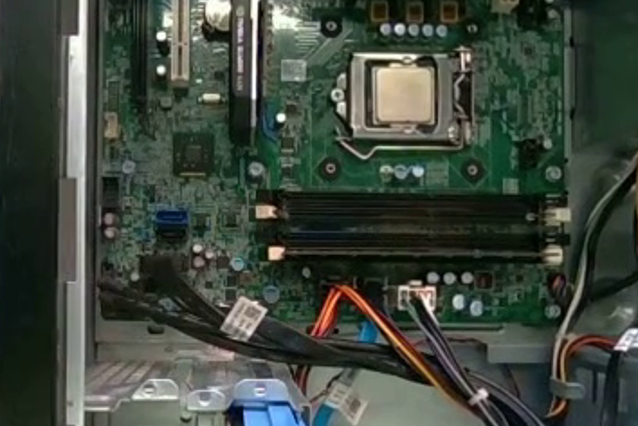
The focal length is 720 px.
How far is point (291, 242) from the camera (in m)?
0.358
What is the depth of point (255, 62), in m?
0.303
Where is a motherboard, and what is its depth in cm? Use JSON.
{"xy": [334, 49], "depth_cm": 37.2}
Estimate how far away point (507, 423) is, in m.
0.315
